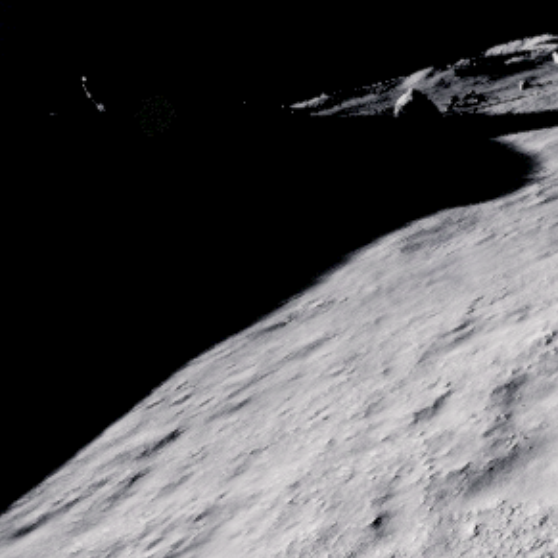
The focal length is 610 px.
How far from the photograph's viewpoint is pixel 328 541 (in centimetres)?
722

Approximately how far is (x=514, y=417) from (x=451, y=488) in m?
1.43

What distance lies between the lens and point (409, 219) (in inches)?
975

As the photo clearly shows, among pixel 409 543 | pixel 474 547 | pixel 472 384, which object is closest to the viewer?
pixel 474 547

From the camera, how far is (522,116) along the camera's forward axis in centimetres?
4299

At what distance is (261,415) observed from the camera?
11.4 metres

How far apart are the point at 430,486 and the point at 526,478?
3.54 ft

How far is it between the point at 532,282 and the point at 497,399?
4610 mm

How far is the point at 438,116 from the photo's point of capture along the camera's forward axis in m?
59.8

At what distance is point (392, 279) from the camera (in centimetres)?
1639

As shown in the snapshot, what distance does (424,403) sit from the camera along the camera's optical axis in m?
9.31

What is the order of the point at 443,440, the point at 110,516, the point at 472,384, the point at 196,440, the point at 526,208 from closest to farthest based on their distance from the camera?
the point at 443,440
the point at 472,384
the point at 110,516
the point at 196,440
the point at 526,208

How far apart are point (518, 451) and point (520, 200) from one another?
52.0ft

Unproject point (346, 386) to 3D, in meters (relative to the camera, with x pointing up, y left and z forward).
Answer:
(-1.78, -1.18, 11.15)

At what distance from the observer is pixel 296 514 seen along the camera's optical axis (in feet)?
26.3

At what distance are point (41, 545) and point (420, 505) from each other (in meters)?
6.09

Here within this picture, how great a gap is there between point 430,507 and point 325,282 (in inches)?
472

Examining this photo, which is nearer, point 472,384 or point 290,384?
point 472,384

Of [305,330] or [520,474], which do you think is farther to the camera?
[305,330]

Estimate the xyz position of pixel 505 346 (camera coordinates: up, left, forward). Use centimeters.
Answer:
(-99, -360, 1003)

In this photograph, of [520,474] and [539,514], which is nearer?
[539,514]

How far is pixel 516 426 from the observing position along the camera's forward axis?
7772mm

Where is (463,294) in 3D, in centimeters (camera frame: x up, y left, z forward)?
(-25, -394, 1331)
